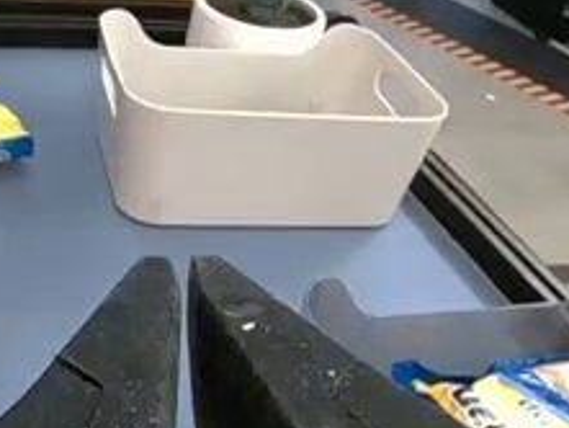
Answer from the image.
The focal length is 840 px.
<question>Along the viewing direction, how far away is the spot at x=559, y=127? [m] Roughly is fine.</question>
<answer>About 2.81 m.</answer>
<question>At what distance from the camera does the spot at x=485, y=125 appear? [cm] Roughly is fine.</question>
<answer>Around 272 cm.</answer>
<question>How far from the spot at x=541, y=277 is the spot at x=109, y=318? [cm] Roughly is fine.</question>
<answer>Roughly 45 cm in a straight line.</answer>
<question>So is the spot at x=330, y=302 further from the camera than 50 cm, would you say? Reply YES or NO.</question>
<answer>NO</answer>
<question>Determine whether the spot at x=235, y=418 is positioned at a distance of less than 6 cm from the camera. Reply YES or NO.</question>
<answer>NO</answer>
